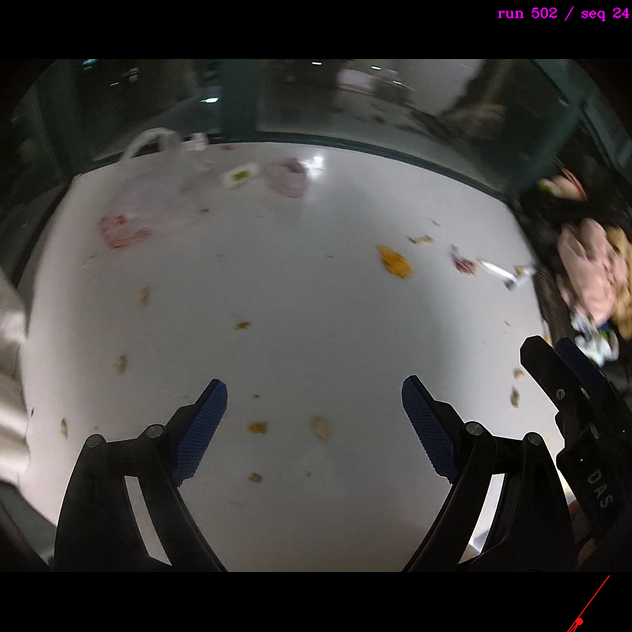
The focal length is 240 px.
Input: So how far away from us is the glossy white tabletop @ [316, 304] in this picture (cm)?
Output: 29.6 cm
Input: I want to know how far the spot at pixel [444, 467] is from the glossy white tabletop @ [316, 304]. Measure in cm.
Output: 24.5 cm
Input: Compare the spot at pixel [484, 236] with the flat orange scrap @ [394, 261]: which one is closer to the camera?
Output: The flat orange scrap @ [394, 261]
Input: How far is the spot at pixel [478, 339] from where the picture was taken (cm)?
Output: 31.8 cm
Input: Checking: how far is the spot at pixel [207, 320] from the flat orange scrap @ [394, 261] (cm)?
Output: 27.0 cm
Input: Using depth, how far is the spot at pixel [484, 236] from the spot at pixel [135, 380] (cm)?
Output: 68.5 cm
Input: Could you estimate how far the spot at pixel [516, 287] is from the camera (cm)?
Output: 39.4 cm
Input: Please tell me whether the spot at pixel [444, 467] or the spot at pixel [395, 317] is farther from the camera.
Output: The spot at pixel [395, 317]
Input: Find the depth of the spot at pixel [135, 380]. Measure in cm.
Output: 21.9 cm
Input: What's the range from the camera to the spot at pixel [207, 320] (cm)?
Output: 26.5 cm
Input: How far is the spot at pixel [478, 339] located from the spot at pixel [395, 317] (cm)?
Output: 15.6 cm
